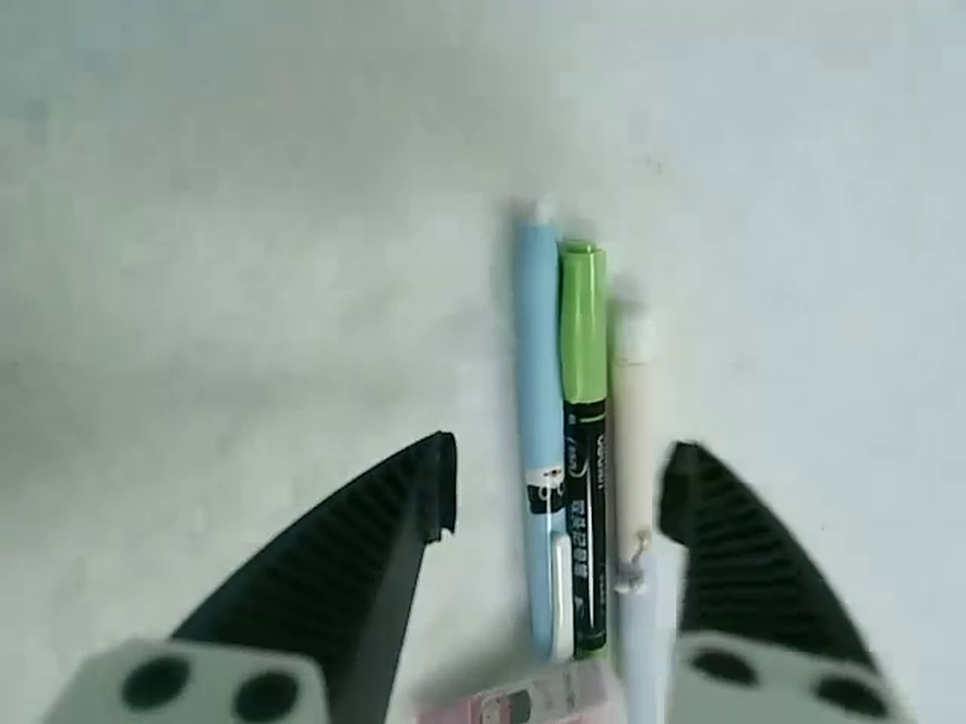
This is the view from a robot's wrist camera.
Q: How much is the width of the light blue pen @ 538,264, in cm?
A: ~1.1 centimeters
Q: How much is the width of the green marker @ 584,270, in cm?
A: ~1.1 centimeters
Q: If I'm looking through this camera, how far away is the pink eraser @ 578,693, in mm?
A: ~191 millimeters
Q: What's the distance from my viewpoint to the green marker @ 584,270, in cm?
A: ~17.1 centimeters
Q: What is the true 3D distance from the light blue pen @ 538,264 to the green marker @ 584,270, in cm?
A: ~1.2 centimeters
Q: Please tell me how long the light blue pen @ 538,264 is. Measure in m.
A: ~0.126 meters
